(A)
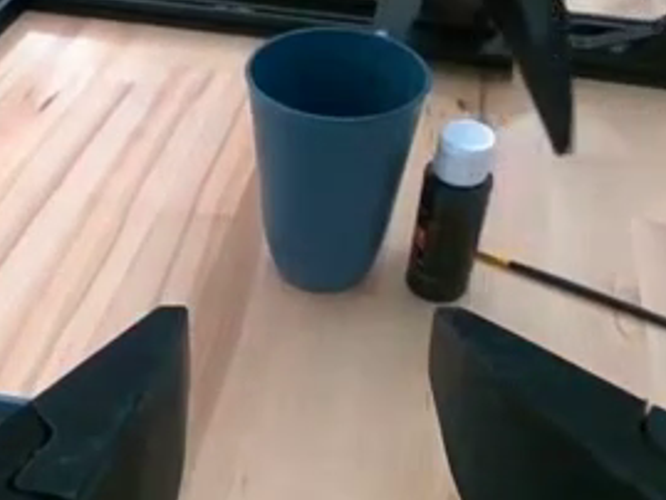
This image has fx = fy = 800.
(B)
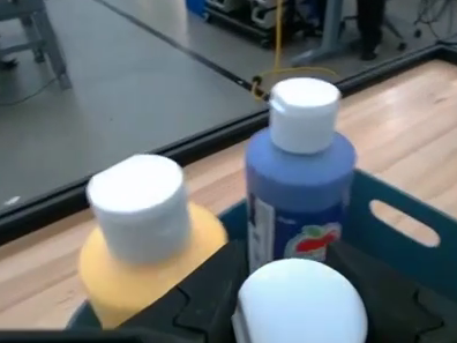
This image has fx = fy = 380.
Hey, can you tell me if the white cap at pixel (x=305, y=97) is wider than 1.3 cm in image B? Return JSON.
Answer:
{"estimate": true}
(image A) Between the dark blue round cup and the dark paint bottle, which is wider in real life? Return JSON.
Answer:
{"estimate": "dark blue round cup"}
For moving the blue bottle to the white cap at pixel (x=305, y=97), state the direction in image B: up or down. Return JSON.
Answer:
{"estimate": "up"}
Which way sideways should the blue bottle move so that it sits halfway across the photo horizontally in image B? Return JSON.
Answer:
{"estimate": "left"}
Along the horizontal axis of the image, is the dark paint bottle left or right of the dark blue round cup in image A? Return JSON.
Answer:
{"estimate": "right"}
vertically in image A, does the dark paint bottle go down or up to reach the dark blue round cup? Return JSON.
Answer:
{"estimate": "up"}
